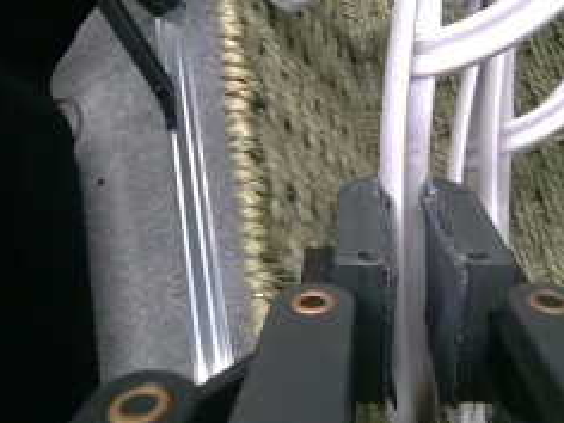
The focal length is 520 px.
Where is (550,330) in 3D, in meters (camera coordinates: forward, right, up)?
(0.062, 0.034, -0.015)

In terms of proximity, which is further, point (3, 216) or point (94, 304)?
point (94, 304)

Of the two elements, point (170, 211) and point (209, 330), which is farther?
point (170, 211)

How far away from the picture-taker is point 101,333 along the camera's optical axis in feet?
3.83

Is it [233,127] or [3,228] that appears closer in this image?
[233,127]

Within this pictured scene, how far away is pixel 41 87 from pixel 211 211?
0.53m

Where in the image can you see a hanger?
(409, 120)

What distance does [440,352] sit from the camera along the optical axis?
8.3cm

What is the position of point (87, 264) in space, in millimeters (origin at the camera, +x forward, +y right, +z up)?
(1204, -421, -114)

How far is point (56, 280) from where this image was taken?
1109 mm

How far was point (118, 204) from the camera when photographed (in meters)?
1.24

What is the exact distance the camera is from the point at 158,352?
108.4 cm

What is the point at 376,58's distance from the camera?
0.821 feet

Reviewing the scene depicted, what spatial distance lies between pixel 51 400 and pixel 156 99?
668 millimetres

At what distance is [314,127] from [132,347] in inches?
41.07

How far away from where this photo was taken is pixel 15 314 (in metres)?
0.99

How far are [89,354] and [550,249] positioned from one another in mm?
1085

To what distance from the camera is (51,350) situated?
3.413ft
